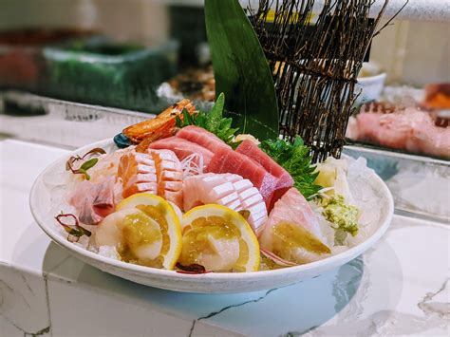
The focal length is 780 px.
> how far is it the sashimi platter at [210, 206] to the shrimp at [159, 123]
18.4 centimeters
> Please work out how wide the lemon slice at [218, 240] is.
5.6 centimeters
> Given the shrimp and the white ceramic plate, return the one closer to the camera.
the white ceramic plate
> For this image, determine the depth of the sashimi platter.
52.3 centimeters
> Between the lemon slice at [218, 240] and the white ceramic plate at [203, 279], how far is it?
3.0 centimeters
